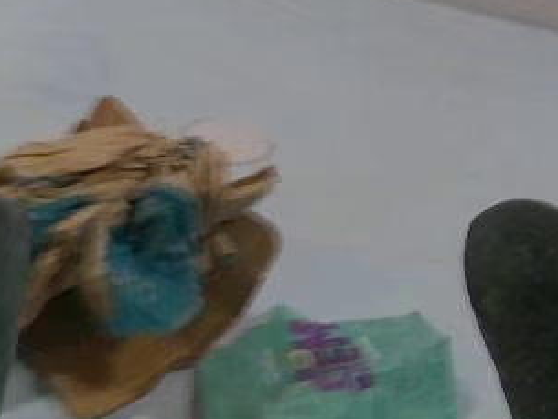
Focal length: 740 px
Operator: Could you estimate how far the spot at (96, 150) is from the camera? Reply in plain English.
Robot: The estimated depth of the spot at (96, 150) from the camera is 23.1 cm.
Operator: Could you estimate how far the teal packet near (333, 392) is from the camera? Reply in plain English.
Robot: The estimated depth of the teal packet near (333, 392) from the camera is 22.9 cm.
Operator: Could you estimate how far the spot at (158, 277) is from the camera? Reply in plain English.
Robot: The estimated depth of the spot at (158, 277) from the camera is 20.6 cm.
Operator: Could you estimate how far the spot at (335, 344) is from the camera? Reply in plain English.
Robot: The estimated depth of the spot at (335, 344) from the camera is 24.3 cm.
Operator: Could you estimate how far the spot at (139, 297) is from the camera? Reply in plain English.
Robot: The estimated depth of the spot at (139, 297) from the camera is 20.0 cm.
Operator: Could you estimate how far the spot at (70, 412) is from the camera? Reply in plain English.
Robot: The estimated depth of the spot at (70, 412) from the camera is 22.5 cm.
